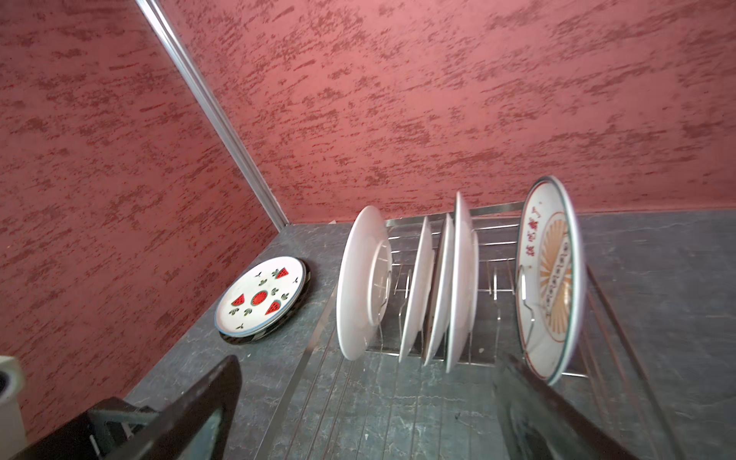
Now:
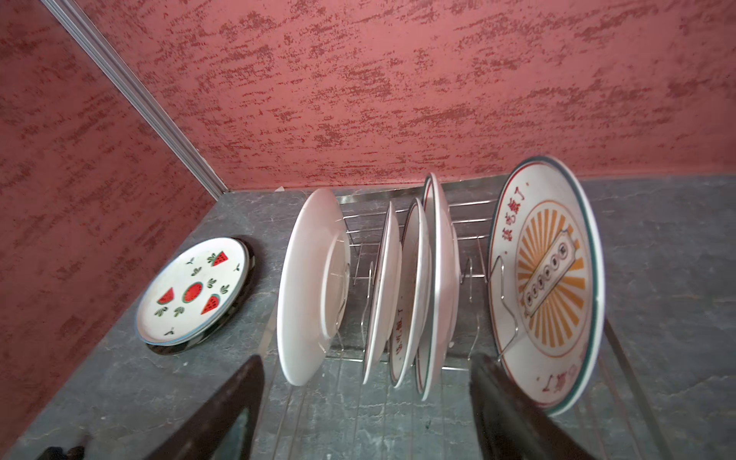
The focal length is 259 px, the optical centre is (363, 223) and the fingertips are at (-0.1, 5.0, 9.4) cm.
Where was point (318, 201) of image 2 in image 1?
[368, 213]
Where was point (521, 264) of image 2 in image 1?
[542, 273]
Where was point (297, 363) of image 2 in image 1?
[349, 343]
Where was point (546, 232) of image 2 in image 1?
[556, 239]
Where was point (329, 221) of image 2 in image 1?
[375, 232]
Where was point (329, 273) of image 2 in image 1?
[374, 274]
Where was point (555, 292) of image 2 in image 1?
[563, 285]
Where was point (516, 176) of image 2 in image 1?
[531, 197]
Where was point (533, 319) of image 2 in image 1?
[551, 317]
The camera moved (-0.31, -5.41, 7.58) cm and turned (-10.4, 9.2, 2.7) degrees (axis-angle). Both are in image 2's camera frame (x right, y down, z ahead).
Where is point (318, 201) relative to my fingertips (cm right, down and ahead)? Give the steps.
In image 1: (368, 213)
Lens distortion: small
With the camera's turn undone = (368, 213) rotated by (10.4, -9.2, -2.7) degrees = (324, 165)
Shift in y = 165 − 201 = -36 px
Pixels from centre = 165 − 223 = -58 px
Depth = (focal length × move down − pixels from centre × move ahead) ÷ shift = (259 × (-5.41) − (-58) × 7.58) ÷ (-36) = (-1401.19 − (-439.64)) ÷ (-36) = -961.55 ÷ (-36) = 26.7 cm
Right of the camera = (x − centre x) × depth ÷ focal length = (318 − 363) × 26.7 ÷ 259 = -4.6 cm
Down from the camera = (y − centre y) × depth ÷ focal length = (201 − 223) × 26.7 ÷ 259 = -2.3 cm
From the fingertips = (right, down, depth) − fingertips = (-4.6, -2.3, 26.7) − (-0.1, 5.0, 9.4) = (-4.5, -7.3, 17.3) cm
Would the fingertips close on that exact spot? no
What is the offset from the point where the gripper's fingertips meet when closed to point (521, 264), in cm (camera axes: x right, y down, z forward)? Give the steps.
In image 1: (542, 273)
Lens distortion: small
With the camera's turn undone = (542, 273) rotated by (10.4, -9.2, -2.7) degrees = (485, 216)
Shift in y = 216 − 264 = -48 px
Pixels from centre = 216 − 223 = -7 px
Depth = (focal length × move down − pixels from centre × move ahead) ÷ shift = (259 × (-5.41) − (-7) × 7.58) ÷ (-48) = (-1401.19 − (-53.06)) ÷ (-48) = -1348.13 ÷ (-48) = 28.1 cm
Right of the camera ≈ 17.1 cm
Down from the camera ≈ 4.2 cm
From the fingertips = (right, down, depth) − fingertips = (17.1, 4.2, 28.1) − (-0.1, 5.0, 9.4) = (17.2, -0.8, 18.7) cm
Would the fingertips close on that exact spot? no
